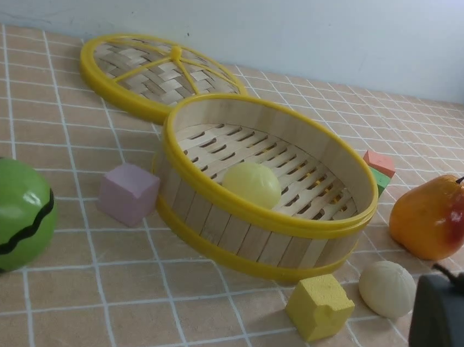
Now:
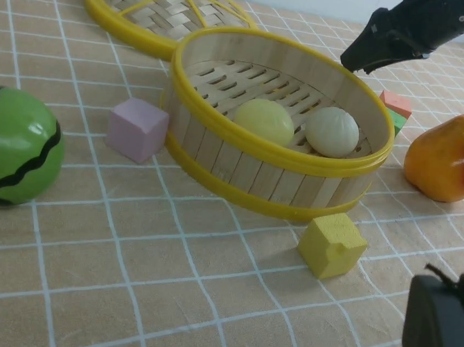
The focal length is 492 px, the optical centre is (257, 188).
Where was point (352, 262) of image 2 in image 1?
[340, 324]
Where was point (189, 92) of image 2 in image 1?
[179, 156]
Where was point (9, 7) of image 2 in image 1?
[7, 75]
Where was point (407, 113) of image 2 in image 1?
[391, 172]
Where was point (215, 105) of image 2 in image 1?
[204, 169]
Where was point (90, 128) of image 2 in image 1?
[82, 193]
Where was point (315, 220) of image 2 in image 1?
[302, 281]
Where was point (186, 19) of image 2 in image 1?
[178, 85]
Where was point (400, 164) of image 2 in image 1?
[386, 222]
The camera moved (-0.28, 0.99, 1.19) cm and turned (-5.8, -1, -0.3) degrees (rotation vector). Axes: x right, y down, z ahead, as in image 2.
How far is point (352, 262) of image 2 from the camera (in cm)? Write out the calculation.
Same point in image 1: (340, 324)
Lens distortion: small
Without the rotation = (340, 324) rotated by (5.8, 1, 0.3) degrees = (346, 272)
Parallax in y = 272 − 262 = 10 px
Pixels from centre = 272 − 188 = 84 px
Depth = (focal length × move down − pixels from centre × move ahead) / parallax = (492 × 0.99 − 84 × 1.19) / 10 = (487.08 − 99.96) / 10 = 387.12 / 10 = 38.7 cm
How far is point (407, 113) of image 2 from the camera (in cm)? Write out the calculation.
Same point in image 1: (391, 172)
Lens distortion: small
Without the rotation = (391, 172) rotated by (5.8, 1, 0.3) degrees = (402, 122)
Parallax in y = 122 − 113 = 9 px, too small to triangulate
Depth ≈ 59.4 cm
